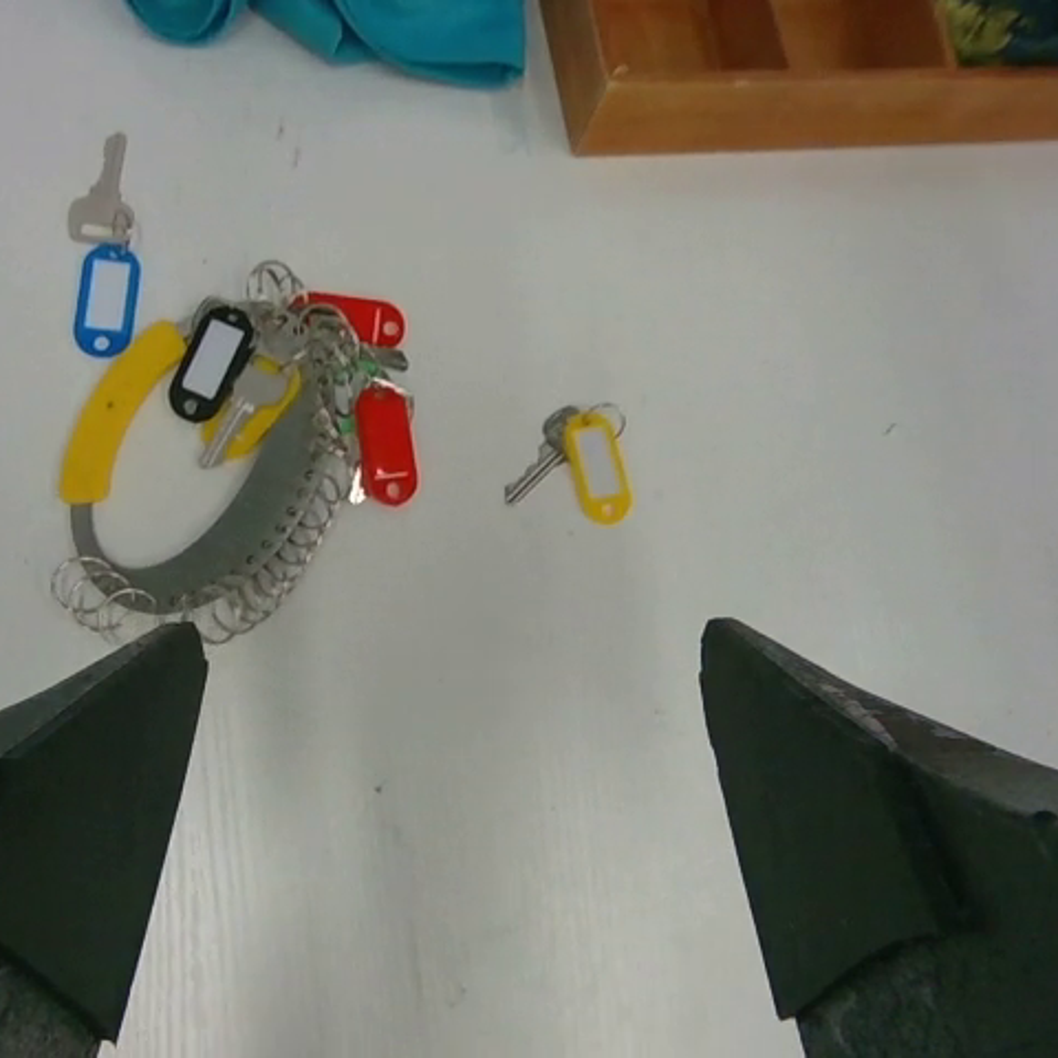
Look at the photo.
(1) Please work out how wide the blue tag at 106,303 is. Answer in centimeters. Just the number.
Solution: 2.2
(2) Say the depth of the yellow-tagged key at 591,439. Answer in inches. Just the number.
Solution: 14.4
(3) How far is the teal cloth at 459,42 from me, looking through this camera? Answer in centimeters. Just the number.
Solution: 37.9
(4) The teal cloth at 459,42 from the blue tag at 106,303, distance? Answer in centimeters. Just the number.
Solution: 19.2
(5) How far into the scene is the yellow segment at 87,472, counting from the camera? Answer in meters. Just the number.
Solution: 0.326
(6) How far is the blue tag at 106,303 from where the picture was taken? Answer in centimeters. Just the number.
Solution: 34.2
